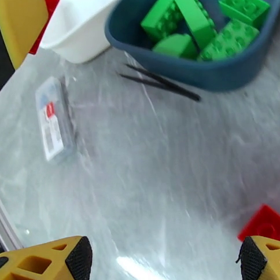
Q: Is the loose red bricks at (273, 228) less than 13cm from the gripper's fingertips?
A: Yep
